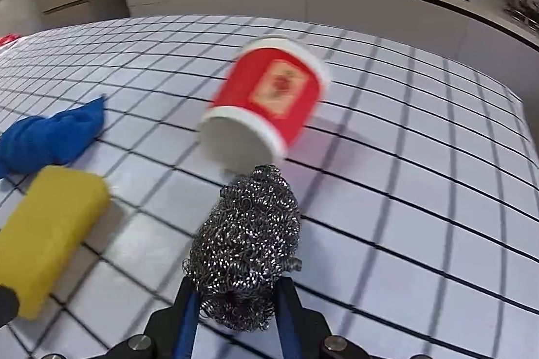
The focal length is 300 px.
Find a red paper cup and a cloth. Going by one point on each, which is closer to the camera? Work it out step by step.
Red paper cup: at (260, 111), depth: about 15.2 cm
Cloth: at (38, 142), depth: about 20.3 cm
Comparison: 15.2 < 20.3
Closer to the camera: red paper cup
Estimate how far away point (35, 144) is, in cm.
20.3
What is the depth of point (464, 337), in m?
0.11
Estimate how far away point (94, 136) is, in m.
0.23
